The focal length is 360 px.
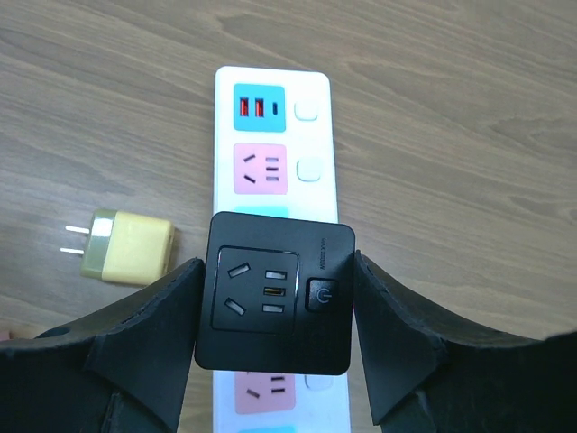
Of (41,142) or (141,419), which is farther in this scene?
(41,142)

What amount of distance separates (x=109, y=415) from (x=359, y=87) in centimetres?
27.3

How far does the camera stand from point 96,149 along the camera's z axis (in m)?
0.237

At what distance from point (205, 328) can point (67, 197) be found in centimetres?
16.1

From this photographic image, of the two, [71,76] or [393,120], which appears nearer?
[71,76]

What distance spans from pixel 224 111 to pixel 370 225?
130 mm

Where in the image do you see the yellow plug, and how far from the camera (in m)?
(127, 246), 0.204 m

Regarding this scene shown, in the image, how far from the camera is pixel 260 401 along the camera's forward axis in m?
0.196

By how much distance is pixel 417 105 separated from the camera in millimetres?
291

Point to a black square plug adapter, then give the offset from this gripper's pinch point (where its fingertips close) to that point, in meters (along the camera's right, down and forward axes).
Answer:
[275,292], offset (0.000, 0.008, -0.015)

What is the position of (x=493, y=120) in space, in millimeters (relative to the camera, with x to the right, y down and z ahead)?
(174, -84, 302)

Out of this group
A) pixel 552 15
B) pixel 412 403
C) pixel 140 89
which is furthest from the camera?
pixel 552 15

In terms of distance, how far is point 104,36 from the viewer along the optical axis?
0.254 meters

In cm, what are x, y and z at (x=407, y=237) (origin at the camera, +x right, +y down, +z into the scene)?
(8.8, 1.4, 26.5)

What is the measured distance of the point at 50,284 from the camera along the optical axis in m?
0.216

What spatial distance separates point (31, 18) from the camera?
247 millimetres

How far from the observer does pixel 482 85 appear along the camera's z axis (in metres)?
0.308

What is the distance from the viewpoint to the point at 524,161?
0.299 m

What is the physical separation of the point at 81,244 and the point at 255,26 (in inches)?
8.07
